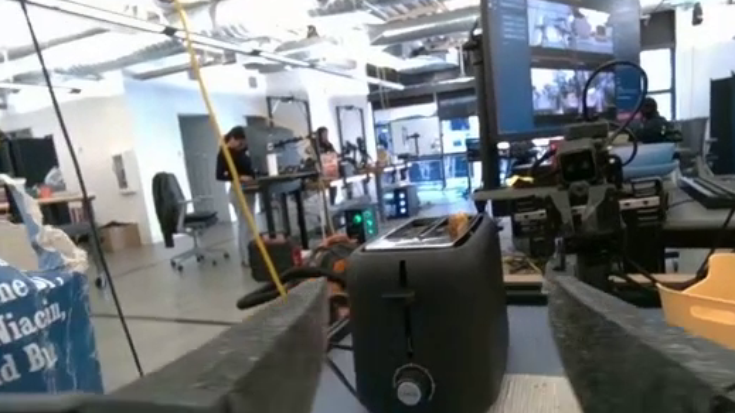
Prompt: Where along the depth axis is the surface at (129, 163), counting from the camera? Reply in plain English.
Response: Depth: 587 cm.

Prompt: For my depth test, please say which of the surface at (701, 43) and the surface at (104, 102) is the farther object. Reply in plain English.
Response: Looks like the surface at (104, 102).

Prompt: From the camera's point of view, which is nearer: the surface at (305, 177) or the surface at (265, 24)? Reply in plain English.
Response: I'd say the surface at (305, 177).

